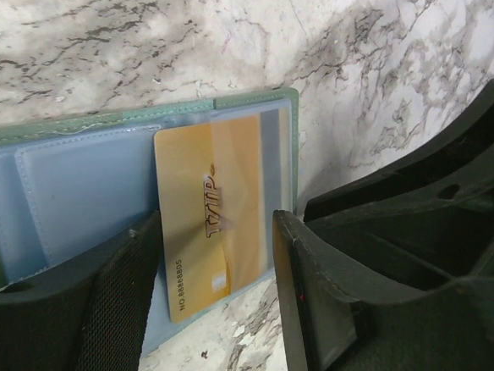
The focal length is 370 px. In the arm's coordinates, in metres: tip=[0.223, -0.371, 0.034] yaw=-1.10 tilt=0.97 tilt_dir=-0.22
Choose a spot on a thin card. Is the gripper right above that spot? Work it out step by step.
Thin card: pixel (207, 152)
Spot straight below the gripper: (194, 210)
Gap right in the image: about 0.008 m
Gap up in the image: about 0.024 m
Image right, in the arm's axes = (cos(yaw), sin(yaw)) = (cos(-1.10), sin(-1.10)) = (0.454, -0.891)
Image up, in the arm's axes = (-sin(yaw), cos(yaw)) = (0.891, 0.454)
Move = gap right * image right + gap up * image up = 0.008 * (0.454, -0.891) + 0.024 * (0.891, 0.454) = (0.025, 0.004) m
New position = tip + move = (0.223, -0.371) + (0.025, 0.004) = (0.248, -0.367) m
Distance to move = sqrt(0.025^2 + 0.004^2) = 0.025 m
Lined up (within 0.02 m)? 0.025 >= 0.02, so no
